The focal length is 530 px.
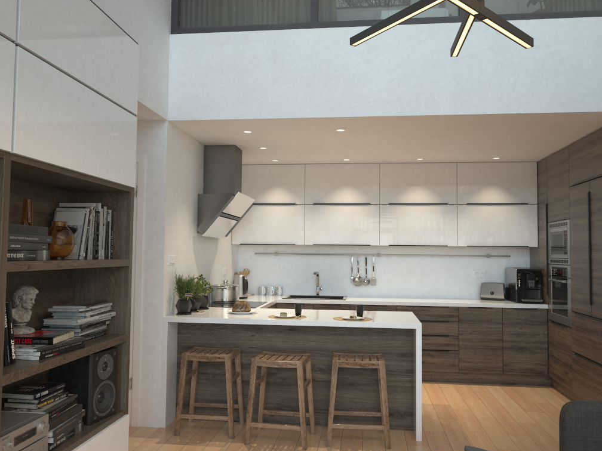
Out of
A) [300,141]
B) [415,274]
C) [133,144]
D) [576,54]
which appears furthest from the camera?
[415,274]

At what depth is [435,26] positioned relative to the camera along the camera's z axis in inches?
157

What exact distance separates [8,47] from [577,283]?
4.67m

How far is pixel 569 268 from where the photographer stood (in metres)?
4.93

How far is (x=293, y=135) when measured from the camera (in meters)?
4.70

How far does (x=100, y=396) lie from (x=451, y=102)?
10.0ft

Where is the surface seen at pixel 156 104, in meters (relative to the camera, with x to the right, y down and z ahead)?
(-1.09, -0.92, 3.99)

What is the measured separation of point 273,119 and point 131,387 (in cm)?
236

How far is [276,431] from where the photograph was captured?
159 inches

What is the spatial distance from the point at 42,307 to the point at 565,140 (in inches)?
174

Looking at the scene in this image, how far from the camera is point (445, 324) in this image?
5.62 m

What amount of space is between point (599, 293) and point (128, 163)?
148 inches

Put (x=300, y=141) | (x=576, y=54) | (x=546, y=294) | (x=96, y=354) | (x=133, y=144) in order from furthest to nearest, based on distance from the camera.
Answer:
1. (x=546, y=294)
2. (x=300, y=141)
3. (x=576, y=54)
4. (x=133, y=144)
5. (x=96, y=354)

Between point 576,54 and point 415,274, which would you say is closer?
point 576,54

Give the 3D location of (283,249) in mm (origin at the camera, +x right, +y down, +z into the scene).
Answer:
(-215, 288, 6467)

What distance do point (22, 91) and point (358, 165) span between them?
4514 mm

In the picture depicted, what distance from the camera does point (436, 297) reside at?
622cm

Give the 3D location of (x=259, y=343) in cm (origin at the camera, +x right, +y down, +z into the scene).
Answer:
(-33, 95, 425)

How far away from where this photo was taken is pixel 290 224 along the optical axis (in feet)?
20.2

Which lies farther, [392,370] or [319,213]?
[319,213]

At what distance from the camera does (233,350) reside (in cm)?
412

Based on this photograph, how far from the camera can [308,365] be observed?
3.97 m
